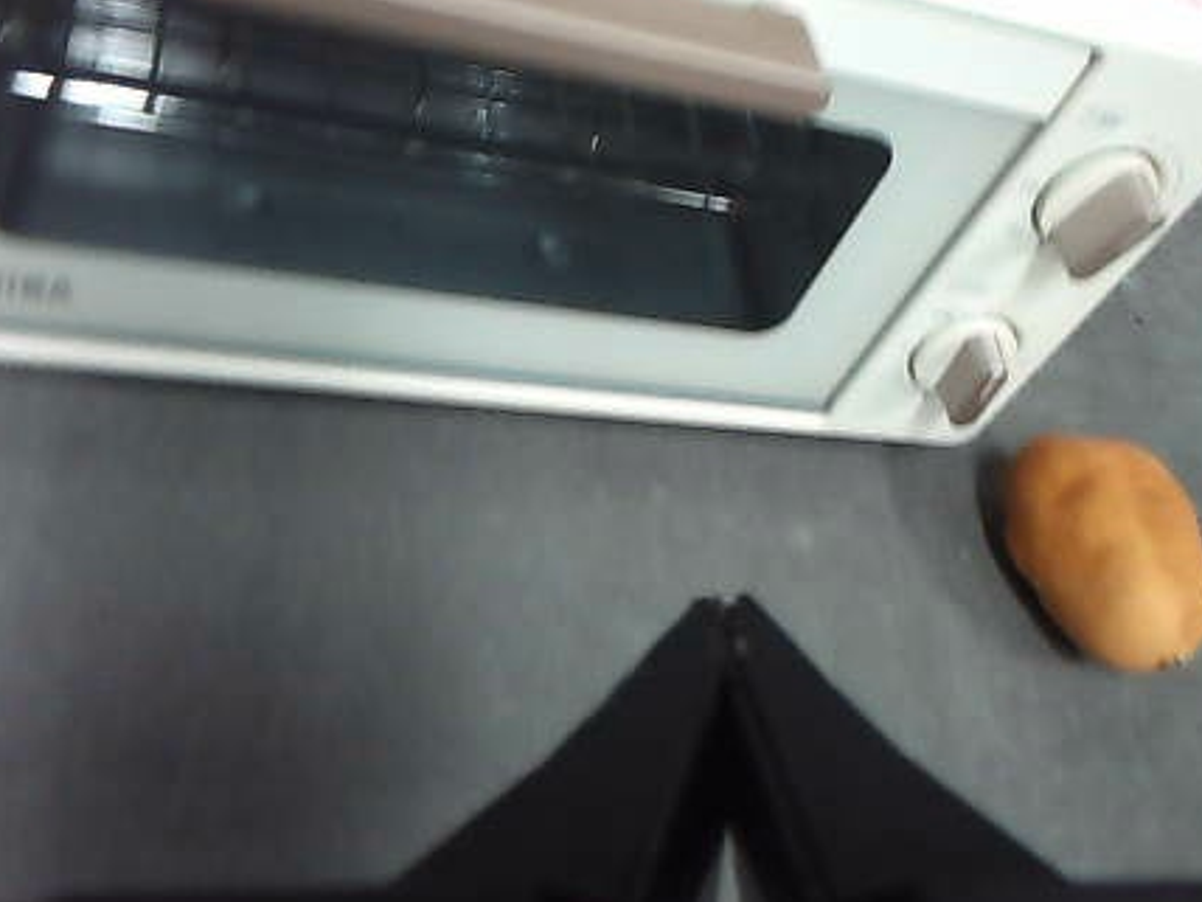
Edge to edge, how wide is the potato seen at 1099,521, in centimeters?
6 cm
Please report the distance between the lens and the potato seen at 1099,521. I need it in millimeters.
It's about 449 mm away.
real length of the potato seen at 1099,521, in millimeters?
around 91 mm
